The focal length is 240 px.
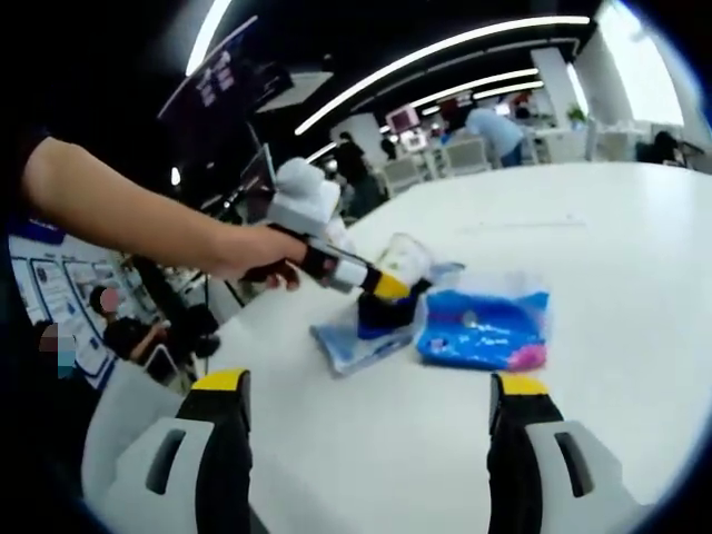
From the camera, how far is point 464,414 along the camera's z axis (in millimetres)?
157

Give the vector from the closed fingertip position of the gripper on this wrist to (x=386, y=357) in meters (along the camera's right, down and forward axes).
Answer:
(0.010, 0.043, 0.126)

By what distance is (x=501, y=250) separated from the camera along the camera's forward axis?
1.109 feet

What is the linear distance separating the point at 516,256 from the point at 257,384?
1.411 ft

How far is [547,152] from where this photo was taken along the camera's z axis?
2004 millimetres

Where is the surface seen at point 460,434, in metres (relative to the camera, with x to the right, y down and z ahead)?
(0.073, 0.130, 0.142)

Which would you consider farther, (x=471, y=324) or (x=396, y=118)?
(x=396, y=118)

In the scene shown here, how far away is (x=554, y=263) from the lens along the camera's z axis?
0.826 ft

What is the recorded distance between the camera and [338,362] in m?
0.255

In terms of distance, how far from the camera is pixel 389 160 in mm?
2788

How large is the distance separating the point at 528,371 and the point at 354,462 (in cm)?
17.2

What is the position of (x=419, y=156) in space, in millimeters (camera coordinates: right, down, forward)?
(812, -1769, 3286)

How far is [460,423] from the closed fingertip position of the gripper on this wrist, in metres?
0.097

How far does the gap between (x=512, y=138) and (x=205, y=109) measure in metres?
2.557

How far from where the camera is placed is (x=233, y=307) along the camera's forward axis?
1.596 metres

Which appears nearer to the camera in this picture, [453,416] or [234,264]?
[453,416]

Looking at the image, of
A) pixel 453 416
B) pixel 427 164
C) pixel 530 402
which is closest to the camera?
pixel 530 402

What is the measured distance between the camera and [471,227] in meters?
0.456

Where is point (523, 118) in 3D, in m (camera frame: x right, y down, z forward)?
(3.409, -3.328, 3.493)

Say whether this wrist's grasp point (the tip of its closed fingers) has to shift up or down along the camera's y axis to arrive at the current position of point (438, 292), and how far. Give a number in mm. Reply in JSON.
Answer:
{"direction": "up", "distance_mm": 34}

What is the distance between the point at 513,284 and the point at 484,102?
5.625 meters

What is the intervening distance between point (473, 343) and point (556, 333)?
0.092m

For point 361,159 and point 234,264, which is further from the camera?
point 361,159

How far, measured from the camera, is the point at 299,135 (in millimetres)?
4401

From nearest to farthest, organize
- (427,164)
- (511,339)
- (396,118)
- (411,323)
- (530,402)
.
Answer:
(530,402) → (511,339) → (411,323) → (396,118) → (427,164)

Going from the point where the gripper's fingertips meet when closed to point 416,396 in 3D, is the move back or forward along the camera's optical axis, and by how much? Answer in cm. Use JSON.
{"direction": "forward", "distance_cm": 6.6}

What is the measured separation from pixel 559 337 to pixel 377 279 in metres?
0.206
